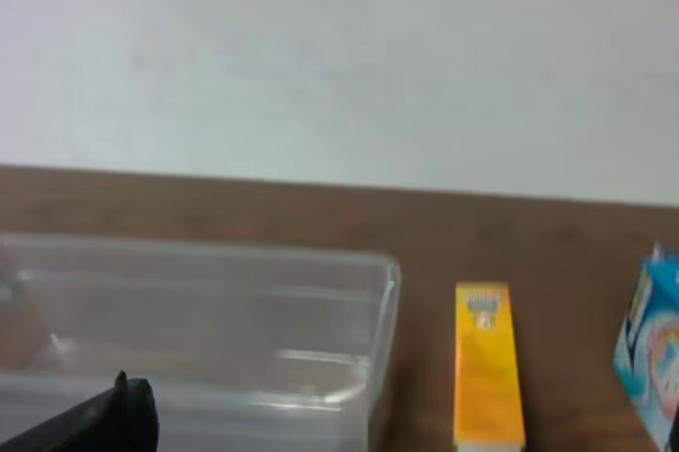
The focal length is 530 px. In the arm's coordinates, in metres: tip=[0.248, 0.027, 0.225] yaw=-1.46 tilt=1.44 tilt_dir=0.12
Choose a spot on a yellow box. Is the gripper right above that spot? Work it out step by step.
Yellow box: pixel (489, 381)
Where the gripper would land: below the image
Gap right in the image ≈ 0.039 m
Gap up in the image ≈ 0.170 m
Image right, in the arm's axes = (cos(yaw), sin(yaw)) = (cos(-1.46), sin(-1.46)) = (0.111, -0.994)
Image up, in the arm's axes = (-sin(yaw), cos(yaw)) = (0.994, 0.111)
Move = gap right · image right + gap up · image up = 0.039 · (0.111, -0.994) + 0.170 · (0.994, 0.111) = (0.173, -0.020) m
Goal = tip + move = (0.248, 0.027) + (0.173, -0.020) = (0.421, 0.007) m
Distance to move = √(0.173² + (-0.020)²) = 0.174 m
Lined up (within 0.02 m)? 0.174 ≥ 0.02, so no
